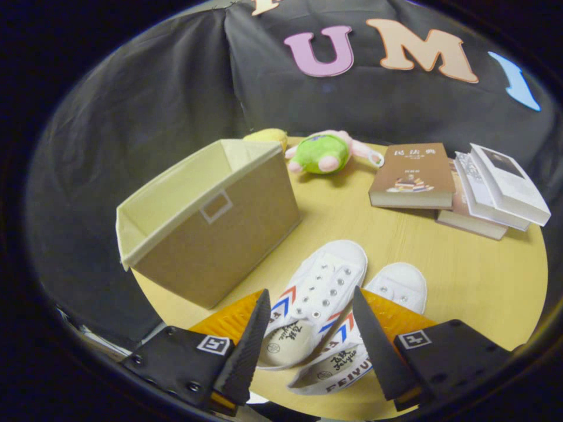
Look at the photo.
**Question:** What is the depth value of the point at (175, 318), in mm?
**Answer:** 269

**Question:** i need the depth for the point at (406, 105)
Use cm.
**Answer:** 48.6

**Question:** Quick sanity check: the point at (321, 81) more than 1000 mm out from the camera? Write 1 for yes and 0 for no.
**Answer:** 0

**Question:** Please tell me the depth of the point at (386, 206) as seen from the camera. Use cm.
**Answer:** 33.0

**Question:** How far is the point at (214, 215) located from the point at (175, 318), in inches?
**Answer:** 10.3

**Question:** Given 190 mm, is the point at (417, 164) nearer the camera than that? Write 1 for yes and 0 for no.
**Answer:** 0

